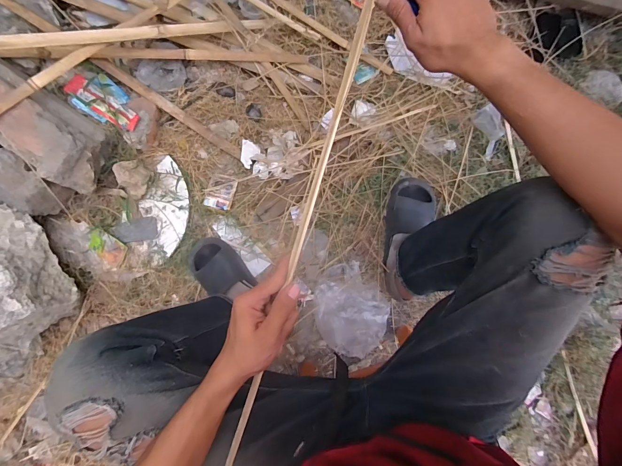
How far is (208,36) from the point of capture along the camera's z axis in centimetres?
81.1

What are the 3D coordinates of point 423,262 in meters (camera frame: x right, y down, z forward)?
(0.234, 0.062, 0.645)

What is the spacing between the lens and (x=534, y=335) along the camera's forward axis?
0.365 meters

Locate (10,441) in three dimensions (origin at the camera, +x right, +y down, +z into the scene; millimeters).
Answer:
(-740, 514, 768)

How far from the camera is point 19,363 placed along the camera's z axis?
0.770m

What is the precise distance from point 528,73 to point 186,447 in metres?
0.535

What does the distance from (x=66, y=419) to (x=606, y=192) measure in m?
0.579

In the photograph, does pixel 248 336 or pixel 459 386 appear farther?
pixel 459 386

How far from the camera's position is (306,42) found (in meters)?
0.818

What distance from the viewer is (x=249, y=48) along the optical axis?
2.622 ft

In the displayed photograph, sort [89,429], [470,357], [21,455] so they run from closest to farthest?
[89,429] < [470,357] < [21,455]

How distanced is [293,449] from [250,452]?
6.6cm

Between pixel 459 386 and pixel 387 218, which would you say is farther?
pixel 387 218

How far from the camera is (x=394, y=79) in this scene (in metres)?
0.822

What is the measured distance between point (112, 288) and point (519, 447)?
3.733 feet

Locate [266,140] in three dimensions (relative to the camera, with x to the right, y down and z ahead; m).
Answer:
(-0.121, -0.251, 0.847)

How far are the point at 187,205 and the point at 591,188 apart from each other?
0.800m

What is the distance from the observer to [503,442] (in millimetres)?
787

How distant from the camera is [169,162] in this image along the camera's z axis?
2.722 feet

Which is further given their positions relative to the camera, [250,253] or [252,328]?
[250,253]

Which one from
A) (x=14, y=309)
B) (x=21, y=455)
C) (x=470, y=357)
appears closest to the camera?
(x=470, y=357)

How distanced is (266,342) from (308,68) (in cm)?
73.5

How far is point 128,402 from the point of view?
13.93 inches
